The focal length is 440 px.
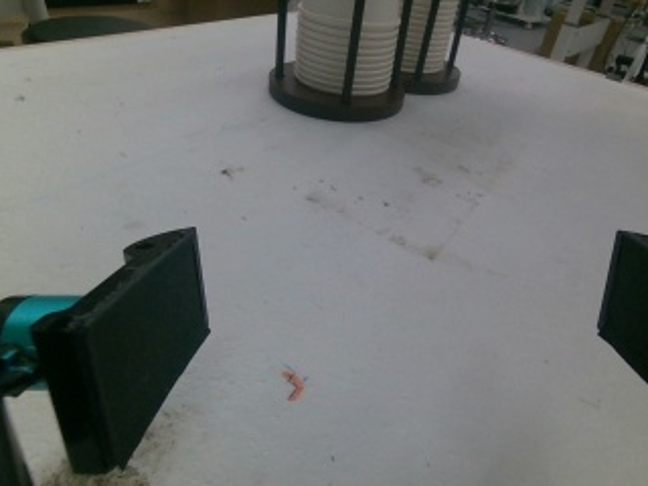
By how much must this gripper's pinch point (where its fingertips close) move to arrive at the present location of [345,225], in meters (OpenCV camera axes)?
(-0.009, -0.016, 0.105)

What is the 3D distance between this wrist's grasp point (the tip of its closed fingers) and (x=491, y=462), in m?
0.068

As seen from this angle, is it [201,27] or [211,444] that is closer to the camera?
[211,444]

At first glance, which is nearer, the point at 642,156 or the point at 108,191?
the point at 108,191

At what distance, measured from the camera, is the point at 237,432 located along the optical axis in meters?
0.130

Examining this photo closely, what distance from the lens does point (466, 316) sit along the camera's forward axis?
0.175 m

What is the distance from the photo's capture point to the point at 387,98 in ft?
1.093

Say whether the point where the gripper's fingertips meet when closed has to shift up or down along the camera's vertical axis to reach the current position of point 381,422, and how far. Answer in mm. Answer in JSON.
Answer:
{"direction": "down", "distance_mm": 48}

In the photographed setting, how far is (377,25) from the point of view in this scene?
0.298 metres

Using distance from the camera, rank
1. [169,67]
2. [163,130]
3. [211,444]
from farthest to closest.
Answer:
[169,67] > [163,130] > [211,444]

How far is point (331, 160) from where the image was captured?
0.270 m

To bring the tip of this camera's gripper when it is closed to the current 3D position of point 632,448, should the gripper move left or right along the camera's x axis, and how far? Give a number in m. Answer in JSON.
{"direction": "right", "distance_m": 0.081}

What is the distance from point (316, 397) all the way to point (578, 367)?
3.92 inches

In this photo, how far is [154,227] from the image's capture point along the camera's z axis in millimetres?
203

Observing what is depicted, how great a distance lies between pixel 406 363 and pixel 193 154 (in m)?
0.174

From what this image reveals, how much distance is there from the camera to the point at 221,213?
0.710ft

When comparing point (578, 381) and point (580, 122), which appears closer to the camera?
point (578, 381)

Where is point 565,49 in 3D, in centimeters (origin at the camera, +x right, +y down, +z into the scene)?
(158.8, -127.2, 274.1)

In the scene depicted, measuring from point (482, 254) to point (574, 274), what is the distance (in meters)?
0.045

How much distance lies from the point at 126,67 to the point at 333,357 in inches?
12.35

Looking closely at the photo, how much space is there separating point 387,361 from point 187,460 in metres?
0.070

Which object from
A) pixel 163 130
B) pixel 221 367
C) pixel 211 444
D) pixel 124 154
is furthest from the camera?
pixel 163 130

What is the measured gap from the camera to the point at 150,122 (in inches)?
11.27

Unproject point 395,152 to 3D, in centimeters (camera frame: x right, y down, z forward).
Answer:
(4.8, -5.9, 28.7)

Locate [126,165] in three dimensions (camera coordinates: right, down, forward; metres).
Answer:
(-0.104, -0.041, 0.243)

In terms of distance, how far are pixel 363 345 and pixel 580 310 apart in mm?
100

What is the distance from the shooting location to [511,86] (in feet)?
1.448
